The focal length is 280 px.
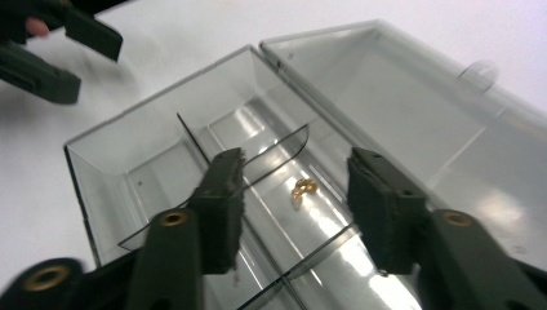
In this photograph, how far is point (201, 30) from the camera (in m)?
0.269

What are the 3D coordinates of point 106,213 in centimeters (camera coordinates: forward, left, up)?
(14.9, 8.9, -3.2)

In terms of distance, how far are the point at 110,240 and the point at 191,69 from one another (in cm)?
15.6

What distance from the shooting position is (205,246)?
73 mm

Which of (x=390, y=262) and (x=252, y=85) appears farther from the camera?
(x=252, y=85)

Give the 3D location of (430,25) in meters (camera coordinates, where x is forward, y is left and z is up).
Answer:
(0.234, -0.132, 0.109)

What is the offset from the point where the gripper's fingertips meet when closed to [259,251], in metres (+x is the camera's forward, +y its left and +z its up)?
(0.037, 0.016, -0.045)

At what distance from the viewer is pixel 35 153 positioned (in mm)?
209

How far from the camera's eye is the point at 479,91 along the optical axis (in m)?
0.193

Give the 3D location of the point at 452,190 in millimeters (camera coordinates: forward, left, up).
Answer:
(158, -101, -20)

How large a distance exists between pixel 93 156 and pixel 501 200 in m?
0.230

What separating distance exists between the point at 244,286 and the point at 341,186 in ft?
0.249

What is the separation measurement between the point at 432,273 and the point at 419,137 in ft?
0.444

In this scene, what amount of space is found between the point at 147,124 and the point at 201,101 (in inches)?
1.42

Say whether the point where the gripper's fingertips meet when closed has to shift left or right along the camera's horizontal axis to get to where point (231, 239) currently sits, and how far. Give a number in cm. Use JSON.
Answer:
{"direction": "left", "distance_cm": 2.0}

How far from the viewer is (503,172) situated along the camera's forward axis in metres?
0.160

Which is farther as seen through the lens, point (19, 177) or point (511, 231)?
point (19, 177)

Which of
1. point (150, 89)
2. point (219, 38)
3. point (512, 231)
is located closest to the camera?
point (512, 231)

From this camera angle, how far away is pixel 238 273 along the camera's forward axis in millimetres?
146

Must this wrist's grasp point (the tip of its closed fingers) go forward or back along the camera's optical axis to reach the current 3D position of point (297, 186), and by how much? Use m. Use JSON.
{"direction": "forward", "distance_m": 0.054}

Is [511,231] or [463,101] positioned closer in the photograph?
[511,231]

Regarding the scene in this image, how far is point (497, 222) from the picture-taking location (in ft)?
0.477

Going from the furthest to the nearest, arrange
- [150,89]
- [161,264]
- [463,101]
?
[150,89] → [463,101] → [161,264]

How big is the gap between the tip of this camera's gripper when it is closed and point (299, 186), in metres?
0.055

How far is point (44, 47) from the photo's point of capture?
0.282 m

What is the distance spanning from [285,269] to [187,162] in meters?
0.094

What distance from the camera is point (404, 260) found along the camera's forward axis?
0.239 ft
